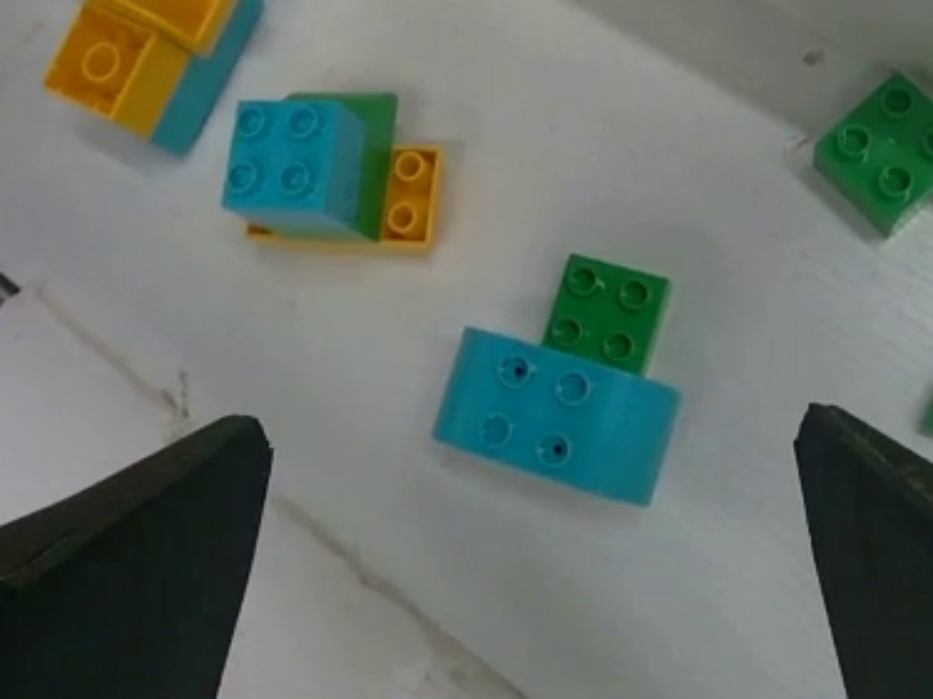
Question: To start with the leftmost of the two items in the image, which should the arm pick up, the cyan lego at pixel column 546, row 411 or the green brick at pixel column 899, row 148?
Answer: the cyan lego

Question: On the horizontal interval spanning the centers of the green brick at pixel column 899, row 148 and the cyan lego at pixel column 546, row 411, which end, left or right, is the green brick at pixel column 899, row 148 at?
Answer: right

